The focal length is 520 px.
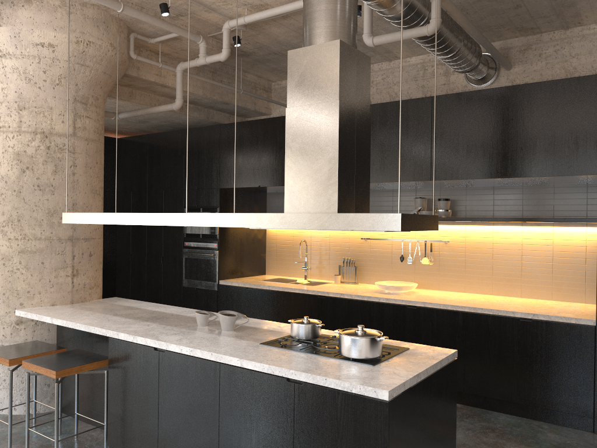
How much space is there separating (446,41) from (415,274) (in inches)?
112

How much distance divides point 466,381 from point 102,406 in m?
3.30

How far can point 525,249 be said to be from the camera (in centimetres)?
561

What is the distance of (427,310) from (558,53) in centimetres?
304

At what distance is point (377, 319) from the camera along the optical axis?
5.50 metres

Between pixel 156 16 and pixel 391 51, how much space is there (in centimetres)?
274

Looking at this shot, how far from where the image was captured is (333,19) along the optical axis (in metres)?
3.04

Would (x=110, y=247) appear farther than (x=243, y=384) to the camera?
Yes

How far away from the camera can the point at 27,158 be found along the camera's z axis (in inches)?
180

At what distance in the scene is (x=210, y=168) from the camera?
695 centimetres

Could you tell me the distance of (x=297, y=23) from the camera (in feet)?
17.5

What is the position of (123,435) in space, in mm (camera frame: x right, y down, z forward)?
(-1214, 1464, 3581)

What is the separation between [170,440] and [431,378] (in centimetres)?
170

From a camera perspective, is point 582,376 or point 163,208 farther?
point 163,208

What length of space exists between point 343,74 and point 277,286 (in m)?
3.75

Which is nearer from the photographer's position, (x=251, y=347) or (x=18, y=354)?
(x=251, y=347)

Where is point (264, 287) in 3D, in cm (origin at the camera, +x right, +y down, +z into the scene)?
(-42, 79, 642)

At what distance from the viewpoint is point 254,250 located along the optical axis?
7459 millimetres

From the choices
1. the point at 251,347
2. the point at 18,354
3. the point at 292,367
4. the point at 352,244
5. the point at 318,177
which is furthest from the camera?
the point at 352,244

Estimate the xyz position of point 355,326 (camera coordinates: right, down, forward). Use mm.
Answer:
(628, 1125, 5652)

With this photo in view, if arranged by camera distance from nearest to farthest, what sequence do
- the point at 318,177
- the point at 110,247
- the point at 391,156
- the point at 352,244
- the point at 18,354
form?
the point at 318,177 < the point at 18,354 < the point at 391,156 < the point at 352,244 < the point at 110,247

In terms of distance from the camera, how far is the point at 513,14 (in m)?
5.05

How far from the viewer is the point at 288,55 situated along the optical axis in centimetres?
315
